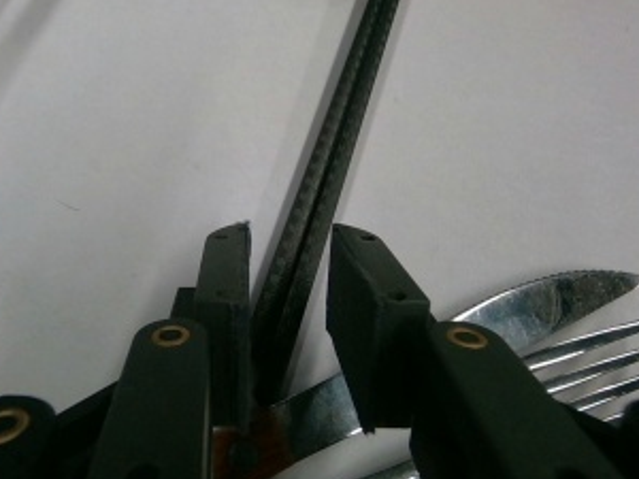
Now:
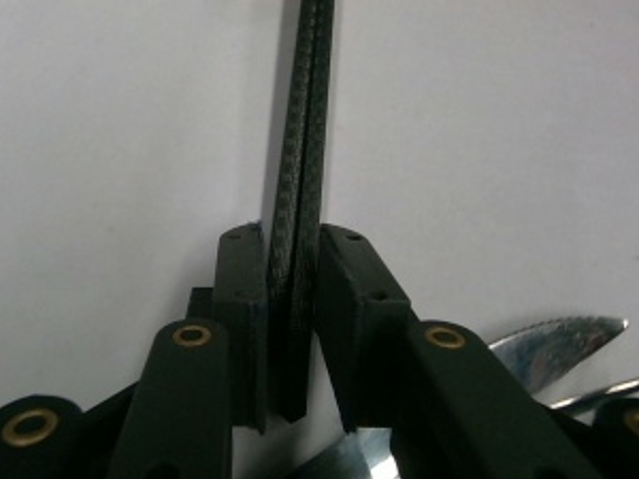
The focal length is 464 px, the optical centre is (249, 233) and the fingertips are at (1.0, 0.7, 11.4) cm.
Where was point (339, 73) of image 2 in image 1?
[394, 55]
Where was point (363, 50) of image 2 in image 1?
[420, 35]
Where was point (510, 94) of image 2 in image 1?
[547, 84]
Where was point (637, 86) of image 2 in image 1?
out of view
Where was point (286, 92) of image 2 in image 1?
[338, 75]
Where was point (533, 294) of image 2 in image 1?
[560, 250]
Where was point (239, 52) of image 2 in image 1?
[313, 29]
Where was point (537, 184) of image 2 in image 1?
[567, 161]
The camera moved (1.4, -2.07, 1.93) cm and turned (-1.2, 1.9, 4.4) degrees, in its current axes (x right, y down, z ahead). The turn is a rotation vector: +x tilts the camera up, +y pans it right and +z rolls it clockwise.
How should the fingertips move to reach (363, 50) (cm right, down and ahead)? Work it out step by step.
Match in image 1: (420, 35)
Lens distortion: small
Without the rotation = (420, 35) rotated by (1.2, -1.9, -4.4) degrees = (388, 14)
Shift in y = 14 − 50 = -36 px
Pixels from centre = 14 − 233 = -219 px
Depth = (focal length × move down − pixels from centre × move ahead) ÷ shift = (464 × (-2.07) − (-219) × 1.93) ÷ (-36) = (-960.48 − (-422.67)) ÷ (-36) = -537.81 ÷ (-36) = 14.9 cm
Right of the camera = (x − centre x) × depth ÷ focal length = (363 − 249) × 14.9 ÷ 464 = 3.7 cm
Down from the camera = (y − centre y) × depth ÷ focal length = (50 − 233) × 14.9 ÷ 464 = -5.9 cm
From the fingertips = (right, down, depth) − fingertips = (3.7, -5.9, 14.9) − (1.0, 0.7, 11.4) = (2.7, -6.6, 3.5) cm
Between the fingers? no
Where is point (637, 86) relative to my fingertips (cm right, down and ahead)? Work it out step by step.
Match in image 1: out of view, so can't triangulate
Estimated depth ≈ 14.7 cm
Right of the camera ≈ 12.5 cm
Down from the camera ≈ -4.7 cm
From the fingertips = (right, down, depth) − fingertips = (12.5, -4.7, 14.7) − (1.0, 0.7, 11.4) = (11.5, -5.4, 3.3) cm
Between the fingers? no
